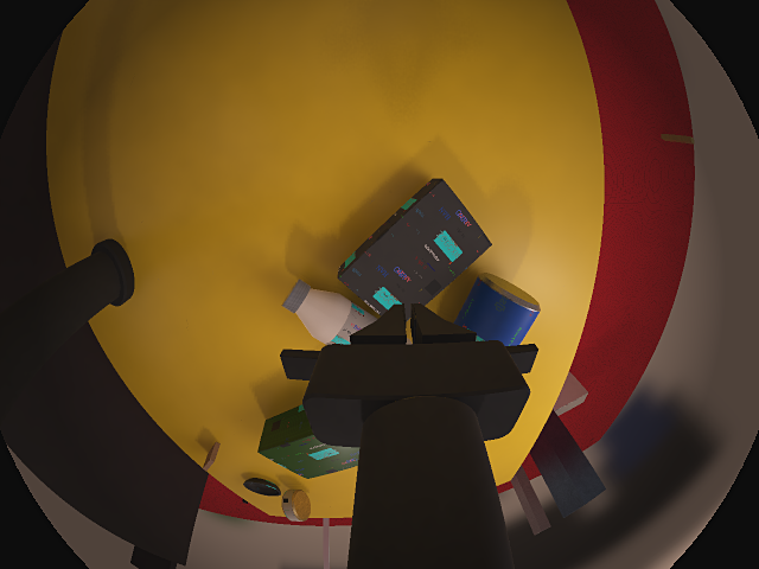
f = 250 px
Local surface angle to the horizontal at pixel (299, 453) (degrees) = 0
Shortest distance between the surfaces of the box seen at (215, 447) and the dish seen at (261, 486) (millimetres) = 102
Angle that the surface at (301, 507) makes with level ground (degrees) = 89
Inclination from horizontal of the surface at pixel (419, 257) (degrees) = 0
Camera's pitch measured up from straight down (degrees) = 24
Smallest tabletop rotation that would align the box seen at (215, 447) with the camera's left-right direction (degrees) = 49
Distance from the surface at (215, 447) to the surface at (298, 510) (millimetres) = 239
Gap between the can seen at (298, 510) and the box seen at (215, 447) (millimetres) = 181
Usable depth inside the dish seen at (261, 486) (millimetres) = 16
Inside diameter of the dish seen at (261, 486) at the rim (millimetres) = 84
